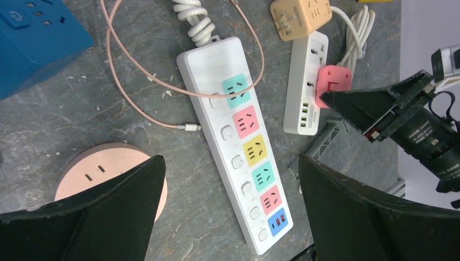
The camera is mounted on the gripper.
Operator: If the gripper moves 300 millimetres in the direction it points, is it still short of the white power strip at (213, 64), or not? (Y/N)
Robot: N
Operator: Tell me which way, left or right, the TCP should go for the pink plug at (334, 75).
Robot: Right
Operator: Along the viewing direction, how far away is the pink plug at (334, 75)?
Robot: ~360 millimetres
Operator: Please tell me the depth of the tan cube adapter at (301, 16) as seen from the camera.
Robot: ~301 millimetres
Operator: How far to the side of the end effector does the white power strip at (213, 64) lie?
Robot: Left: 20 millimetres
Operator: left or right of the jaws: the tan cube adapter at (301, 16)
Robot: Right
